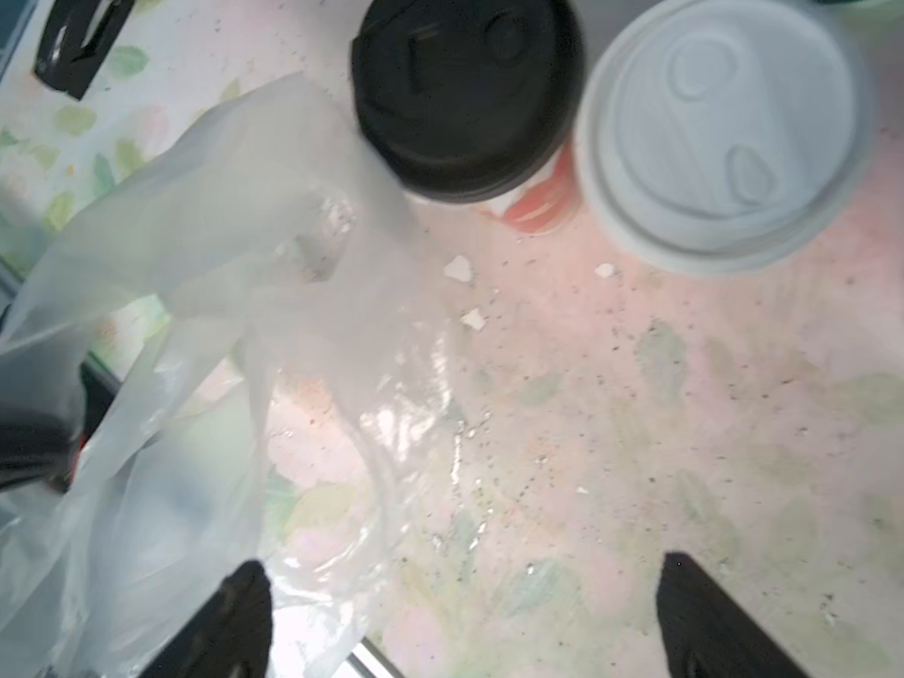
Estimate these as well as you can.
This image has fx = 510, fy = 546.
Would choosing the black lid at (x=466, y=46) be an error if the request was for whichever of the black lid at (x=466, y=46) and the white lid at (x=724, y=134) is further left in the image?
No
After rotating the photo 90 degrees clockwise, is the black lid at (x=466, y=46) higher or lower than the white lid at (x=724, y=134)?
Higher
